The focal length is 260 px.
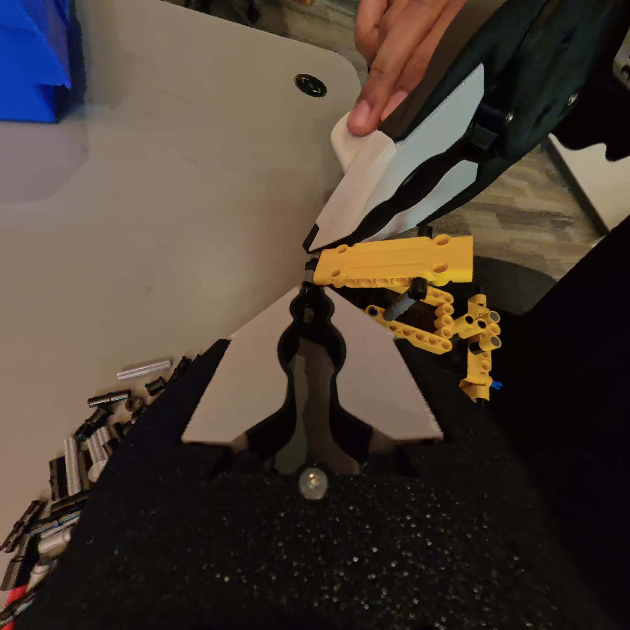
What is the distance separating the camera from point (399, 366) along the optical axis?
84 millimetres

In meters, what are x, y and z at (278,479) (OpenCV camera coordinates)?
(-0.007, 0.033, 0.052)

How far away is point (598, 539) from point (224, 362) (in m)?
0.244

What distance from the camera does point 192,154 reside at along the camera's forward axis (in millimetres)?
197

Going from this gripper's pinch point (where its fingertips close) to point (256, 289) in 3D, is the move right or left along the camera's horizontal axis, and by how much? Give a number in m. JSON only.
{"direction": "left", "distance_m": 0.038}

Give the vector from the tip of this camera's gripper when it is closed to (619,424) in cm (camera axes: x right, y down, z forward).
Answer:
(19.4, 8.4, 1.5)

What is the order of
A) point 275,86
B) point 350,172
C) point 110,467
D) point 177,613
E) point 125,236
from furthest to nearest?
point 275,86 → point 125,236 → point 350,172 → point 110,467 → point 177,613

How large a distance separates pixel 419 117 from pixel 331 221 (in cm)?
5.5

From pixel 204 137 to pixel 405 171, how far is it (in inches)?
6.61

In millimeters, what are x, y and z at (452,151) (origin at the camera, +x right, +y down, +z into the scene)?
(73, -86, 140)

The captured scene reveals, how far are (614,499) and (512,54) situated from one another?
9.52 inches

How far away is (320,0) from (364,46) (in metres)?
2.794

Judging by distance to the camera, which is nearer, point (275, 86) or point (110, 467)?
point (110, 467)

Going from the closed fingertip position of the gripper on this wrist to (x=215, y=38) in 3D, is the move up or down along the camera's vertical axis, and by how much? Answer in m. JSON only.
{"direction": "up", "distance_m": 0.253}

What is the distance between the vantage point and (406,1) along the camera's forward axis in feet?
0.411

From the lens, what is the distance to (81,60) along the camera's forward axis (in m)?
0.199

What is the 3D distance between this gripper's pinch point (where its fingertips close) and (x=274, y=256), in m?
0.051

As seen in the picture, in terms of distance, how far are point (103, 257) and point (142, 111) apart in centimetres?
12.9

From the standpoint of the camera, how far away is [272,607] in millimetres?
38

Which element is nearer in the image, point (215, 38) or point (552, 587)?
point (552, 587)

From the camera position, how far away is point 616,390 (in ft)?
0.587

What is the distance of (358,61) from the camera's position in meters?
1.786

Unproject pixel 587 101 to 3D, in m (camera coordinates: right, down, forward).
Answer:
(0.147, -0.115, 0.143)

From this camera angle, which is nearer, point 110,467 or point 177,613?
point 177,613

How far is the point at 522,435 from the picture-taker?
21.2cm

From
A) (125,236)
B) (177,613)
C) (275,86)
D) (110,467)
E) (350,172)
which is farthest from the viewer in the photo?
(275,86)

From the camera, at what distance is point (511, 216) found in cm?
162.1
